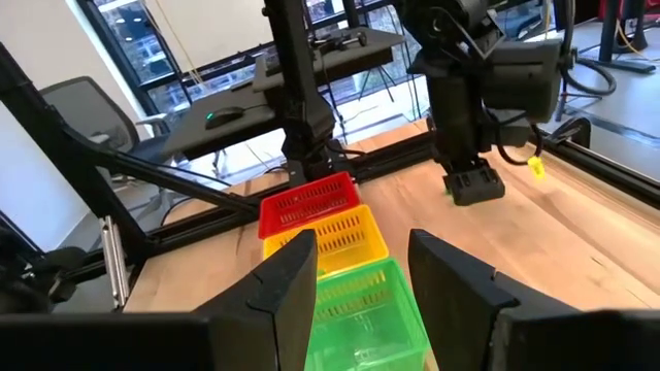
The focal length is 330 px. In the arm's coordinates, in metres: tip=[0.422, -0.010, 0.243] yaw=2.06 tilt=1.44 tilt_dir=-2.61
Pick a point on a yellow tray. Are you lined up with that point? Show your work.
Yellow tray: at (352, 245)
Spot straight below the gripper: below the image
Error right in the image ≈ -0.058 m
Error up in the image ≈ 0.295 m
Image right, in the arm's axes = (cos(yaw), sin(yaw)) = (cos(2.06), sin(2.06)) = (-0.470, 0.883)
Image up, in the arm's axes = (-sin(yaw), cos(yaw)) = (-0.883, -0.470)
Move = error right × image right + error up × image up = -0.058 × (-0.470, 0.883) + 0.295 × (-0.883, -0.470) = (-0.233, -0.190) m
New position = tip + move = (0.422, -0.010) + (-0.233, -0.190) = (0.189, -0.200) m
Length of the move = √((-0.233)² + (-0.190)²) = 0.301 m
Lined up (within 0.02 m)? 0.301 ≥ 0.02, so no
